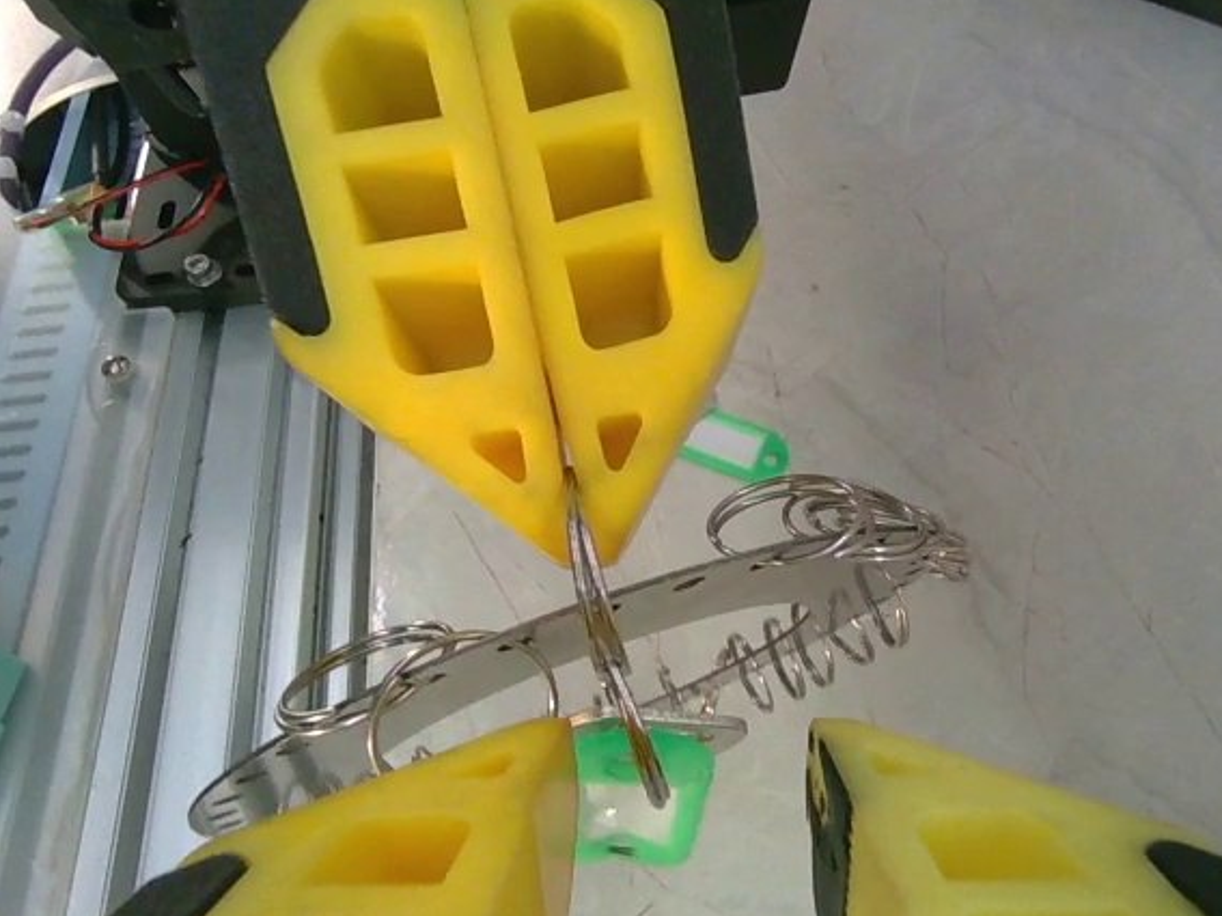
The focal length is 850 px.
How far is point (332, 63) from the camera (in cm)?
8.2
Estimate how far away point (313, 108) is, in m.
0.082
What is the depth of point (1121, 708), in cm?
26.4
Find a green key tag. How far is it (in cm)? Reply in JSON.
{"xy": [742, 451], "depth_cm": 30.6}
